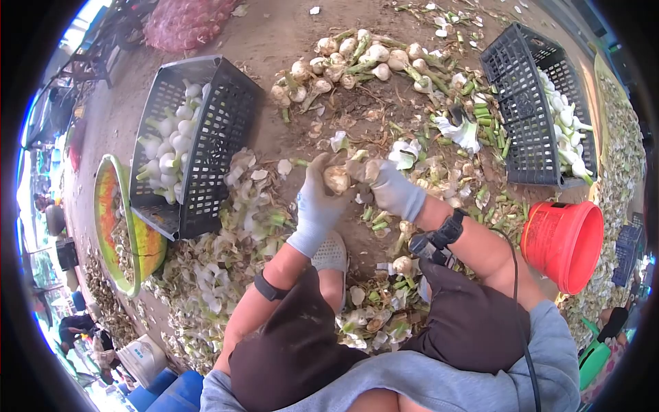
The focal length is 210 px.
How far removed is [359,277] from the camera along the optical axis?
0.571 meters

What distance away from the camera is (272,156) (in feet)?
1.854

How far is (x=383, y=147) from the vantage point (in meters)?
0.522

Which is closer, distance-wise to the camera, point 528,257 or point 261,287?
point 261,287

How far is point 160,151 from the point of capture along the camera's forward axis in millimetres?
425

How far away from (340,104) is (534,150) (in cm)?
54.9

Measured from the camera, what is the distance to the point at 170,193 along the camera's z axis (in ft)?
1.588

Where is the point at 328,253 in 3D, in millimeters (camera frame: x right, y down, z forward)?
(-28, 129, 526)

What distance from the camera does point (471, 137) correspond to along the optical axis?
47.4 cm

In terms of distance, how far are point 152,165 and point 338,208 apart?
1.798 ft

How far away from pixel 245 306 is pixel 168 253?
0.635 meters

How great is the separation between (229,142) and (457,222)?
1.953 feet

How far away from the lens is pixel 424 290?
0.538m

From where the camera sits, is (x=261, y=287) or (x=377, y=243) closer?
(x=261, y=287)

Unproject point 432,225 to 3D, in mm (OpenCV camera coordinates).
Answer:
(149, 35, 314)

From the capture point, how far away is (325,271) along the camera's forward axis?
0.527 metres

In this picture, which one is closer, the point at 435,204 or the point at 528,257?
the point at 435,204

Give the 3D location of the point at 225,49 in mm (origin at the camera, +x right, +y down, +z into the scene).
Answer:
(-430, -580, 554)

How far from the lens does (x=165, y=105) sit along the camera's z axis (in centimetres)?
43.5

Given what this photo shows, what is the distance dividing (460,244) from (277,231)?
17.86 inches

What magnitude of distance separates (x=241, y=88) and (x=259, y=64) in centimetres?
17.6
